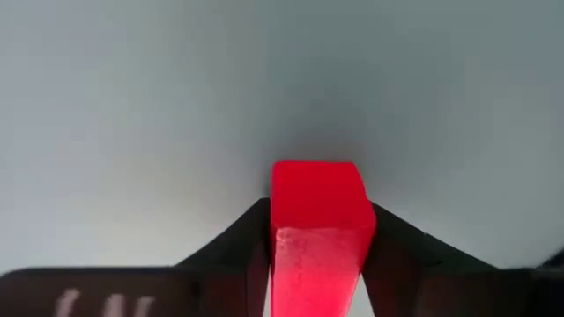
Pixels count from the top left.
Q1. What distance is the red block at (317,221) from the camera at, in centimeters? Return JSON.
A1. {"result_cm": 7.7}

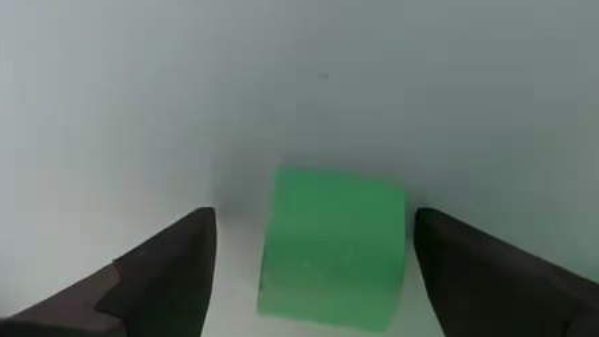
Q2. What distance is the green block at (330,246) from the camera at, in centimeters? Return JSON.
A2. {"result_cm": 9.2}

